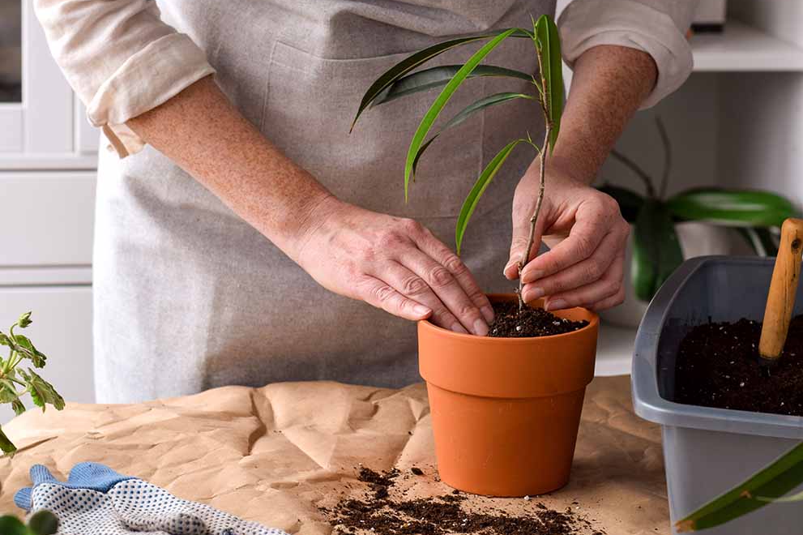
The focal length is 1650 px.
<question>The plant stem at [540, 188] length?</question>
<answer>About 0.7 ft, I think.</answer>
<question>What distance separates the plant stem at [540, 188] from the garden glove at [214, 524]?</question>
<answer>Approximately 1.2 ft.</answer>
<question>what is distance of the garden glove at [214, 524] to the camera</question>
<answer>About 3.9 ft from the camera.</answer>
